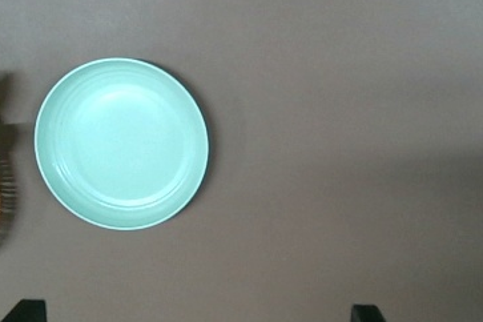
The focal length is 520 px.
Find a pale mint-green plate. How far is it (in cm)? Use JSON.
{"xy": [123, 147], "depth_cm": 60.5}
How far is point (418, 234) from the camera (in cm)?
61.7
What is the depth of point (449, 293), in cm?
63.0
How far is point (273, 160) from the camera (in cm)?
60.5
